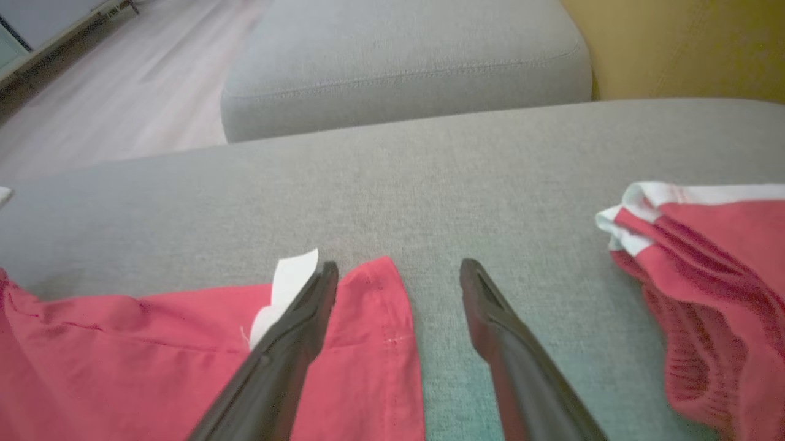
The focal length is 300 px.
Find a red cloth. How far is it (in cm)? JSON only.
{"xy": [699, 234], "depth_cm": 10.5}
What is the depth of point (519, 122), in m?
0.26
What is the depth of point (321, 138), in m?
0.28
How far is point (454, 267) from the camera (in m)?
0.17
